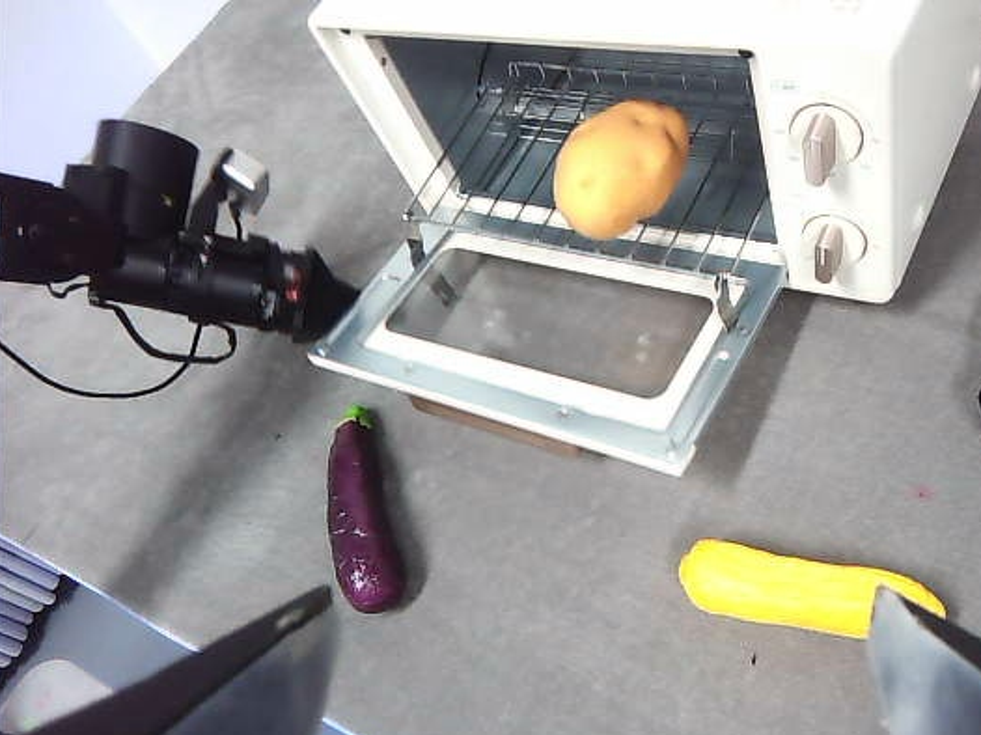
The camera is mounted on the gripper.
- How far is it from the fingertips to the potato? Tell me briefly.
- About 14.6 inches.
